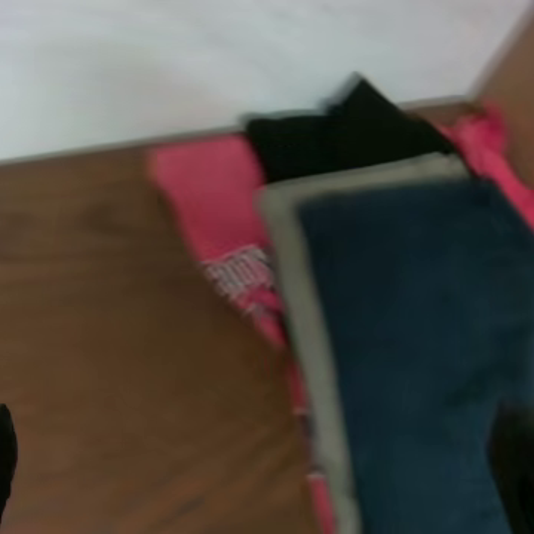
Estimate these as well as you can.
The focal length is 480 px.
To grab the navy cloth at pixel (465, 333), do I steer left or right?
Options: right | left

right

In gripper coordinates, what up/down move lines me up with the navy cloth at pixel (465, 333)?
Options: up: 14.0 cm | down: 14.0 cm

down: 14.0 cm

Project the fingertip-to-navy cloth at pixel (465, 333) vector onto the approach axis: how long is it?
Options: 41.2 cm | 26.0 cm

26.0 cm

